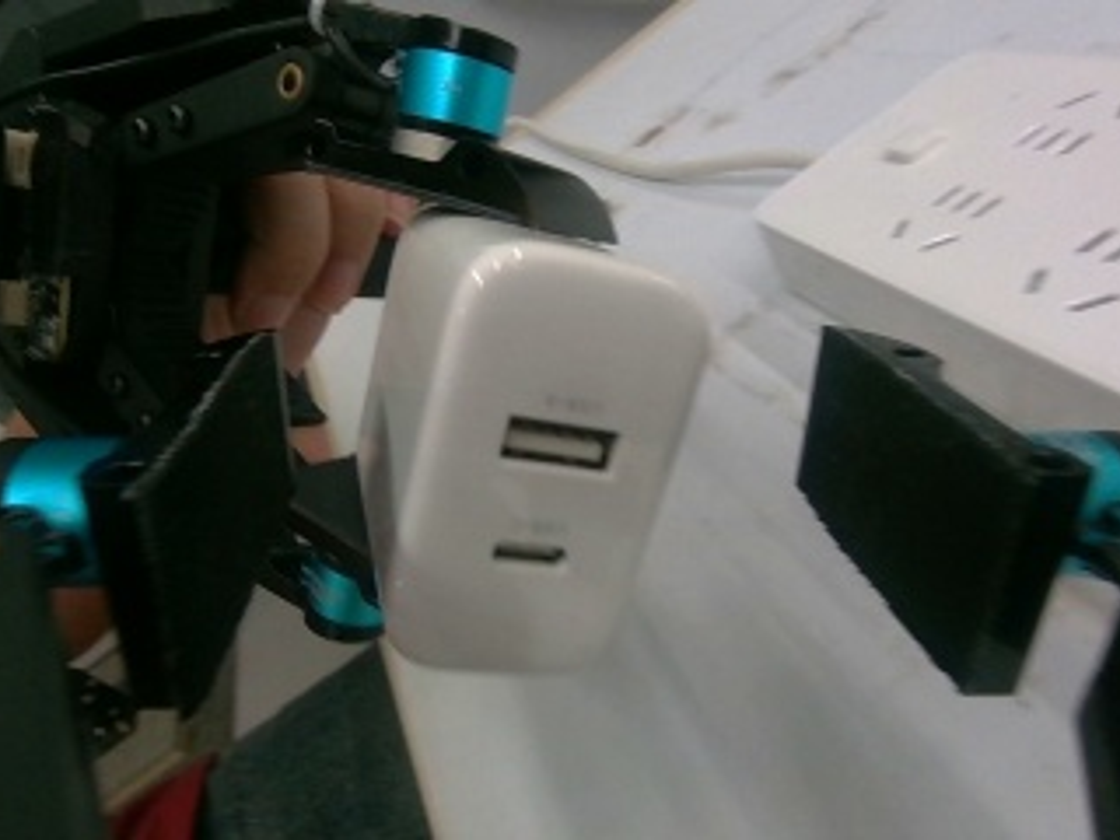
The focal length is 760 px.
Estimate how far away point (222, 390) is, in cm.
9.0
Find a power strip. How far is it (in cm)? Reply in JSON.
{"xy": [999, 232], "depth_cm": 18.0}
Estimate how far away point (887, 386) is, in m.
0.10
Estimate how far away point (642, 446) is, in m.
0.09
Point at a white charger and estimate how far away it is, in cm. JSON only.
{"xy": [540, 355], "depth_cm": 8.1}
